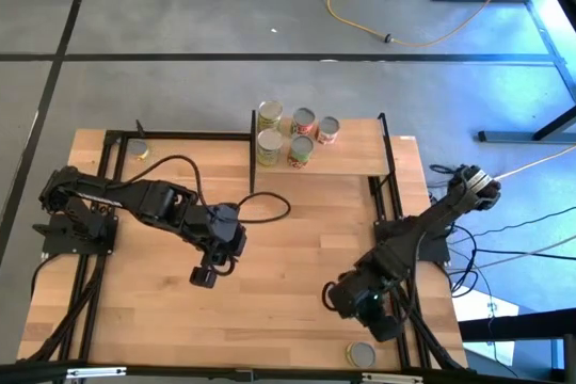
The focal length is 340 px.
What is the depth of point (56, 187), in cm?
61.1
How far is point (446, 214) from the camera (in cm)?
64.4
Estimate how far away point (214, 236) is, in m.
0.564
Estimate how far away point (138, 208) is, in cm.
56.2
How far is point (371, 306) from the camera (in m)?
0.750
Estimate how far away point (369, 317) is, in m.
0.751
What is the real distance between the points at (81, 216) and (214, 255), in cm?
36.3
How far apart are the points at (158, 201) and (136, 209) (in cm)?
3.9
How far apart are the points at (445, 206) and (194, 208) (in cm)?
47.5
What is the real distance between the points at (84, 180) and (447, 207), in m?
0.677
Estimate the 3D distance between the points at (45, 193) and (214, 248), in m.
0.353
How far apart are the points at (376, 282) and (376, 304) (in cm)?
11.1
